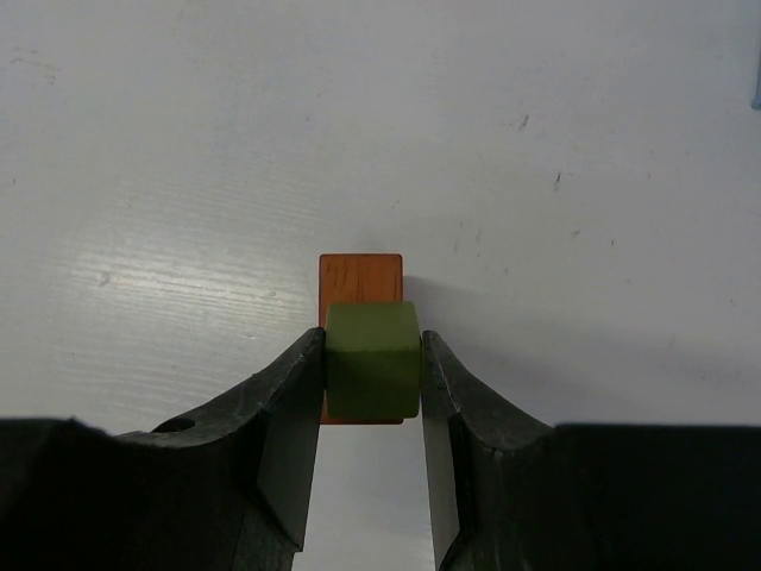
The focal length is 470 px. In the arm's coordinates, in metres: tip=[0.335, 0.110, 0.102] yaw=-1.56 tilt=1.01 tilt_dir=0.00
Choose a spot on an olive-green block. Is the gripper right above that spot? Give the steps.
Olive-green block: pixel (373, 359)
Where the gripper would land: (372, 342)
Error right in the picture ≈ 0.001 m
Error up in the picture ≈ -0.006 m
Picture right, in the arm's axes = (cos(yaw), sin(yaw)) = (cos(-1.56), sin(-1.56)) = (0.011, -1.000)
Picture up, in the arm's axes = (-sin(yaw), cos(yaw)) = (1.000, 0.011)
Move = error right × picture right + error up × picture up = 0.001 × (0.011, -1.000) + (-0.006) × (1.000, 0.011) = (-0.006, -0.001) m
New position = tip + move = (0.335, 0.110) + (-0.006, -0.001) = (0.329, 0.109) m
Length of the move = √((-0.006)² + (-0.001)²) = 0.006 m
Lined up (within 0.02 m)? 0.006 < 0.02, so yes
